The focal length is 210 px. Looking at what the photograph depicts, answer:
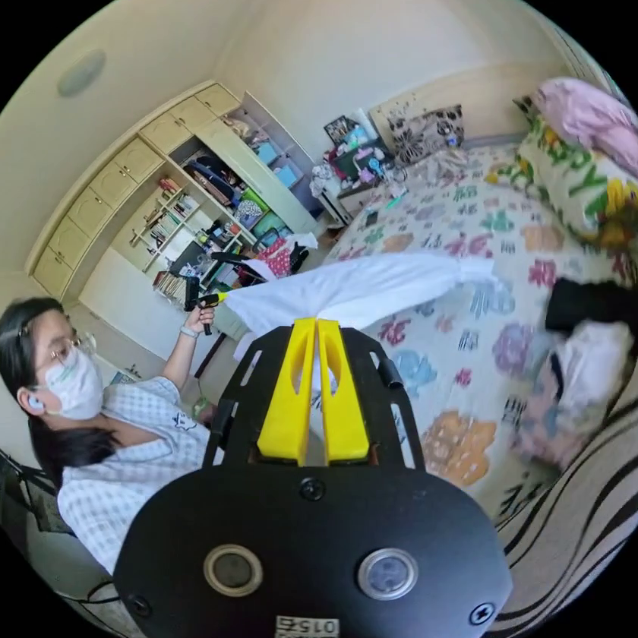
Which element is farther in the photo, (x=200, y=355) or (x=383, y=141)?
(x=200, y=355)

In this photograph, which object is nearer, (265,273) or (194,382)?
(265,273)

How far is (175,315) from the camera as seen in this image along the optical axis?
2660 mm

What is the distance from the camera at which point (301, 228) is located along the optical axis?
283.1 cm

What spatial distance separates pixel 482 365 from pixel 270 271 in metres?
1.486

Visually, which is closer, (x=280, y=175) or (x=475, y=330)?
(x=475, y=330)

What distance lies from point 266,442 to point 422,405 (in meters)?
0.550

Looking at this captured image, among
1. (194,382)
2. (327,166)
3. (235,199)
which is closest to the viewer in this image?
(327,166)

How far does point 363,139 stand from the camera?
1550mm

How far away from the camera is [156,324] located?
8.281 ft

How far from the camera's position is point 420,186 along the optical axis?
1.188 metres

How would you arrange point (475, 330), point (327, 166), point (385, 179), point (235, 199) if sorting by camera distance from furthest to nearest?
1. point (235, 199)
2. point (327, 166)
3. point (385, 179)
4. point (475, 330)

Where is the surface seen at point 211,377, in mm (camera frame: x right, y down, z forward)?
(-1539, 831, 2763)

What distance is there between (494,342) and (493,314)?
0.087 metres

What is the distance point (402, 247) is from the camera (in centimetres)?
93.6

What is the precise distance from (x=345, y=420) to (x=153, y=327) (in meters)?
3.390

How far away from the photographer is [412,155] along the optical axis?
1295mm

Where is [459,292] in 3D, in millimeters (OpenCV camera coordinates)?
(452, -90, 605)

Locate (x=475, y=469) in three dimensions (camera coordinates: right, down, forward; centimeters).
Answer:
(34.0, 31.9, 31.8)

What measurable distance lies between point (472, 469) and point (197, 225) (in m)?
3.387

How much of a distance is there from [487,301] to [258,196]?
8.910ft

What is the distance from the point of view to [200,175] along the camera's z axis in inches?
78.56

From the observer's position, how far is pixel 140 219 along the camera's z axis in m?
2.087
